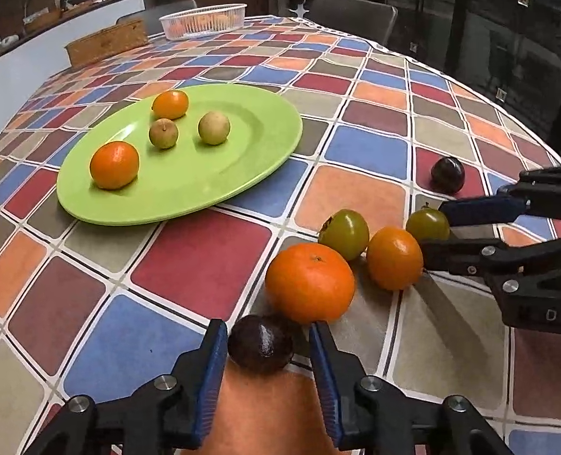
As seen in the photo, which lies farther from the camera: the spot at (285, 245) or the spot at (228, 310)? Return JSON.
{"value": "spot at (285, 245)"}
The spot at (130, 200) vs the spot at (198, 318), which is nearer the lens? Return JSON.
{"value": "spot at (198, 318)"}
what depth is the spot at (484, 320) at
In m, please. Return JSON.
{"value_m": 0.134}
Depth estimate for the spot at (192, 253), please. In m, please. Return JSON.
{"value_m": 0.169}
Estimate depth: the spot at (234, 292). In m, please. Return JSON.
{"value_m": 0.151}
Measure the straight-line distance from the spot at (228, 310) to the spot at (130, 200). In m, please. Return JSON.
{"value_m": 0.106}
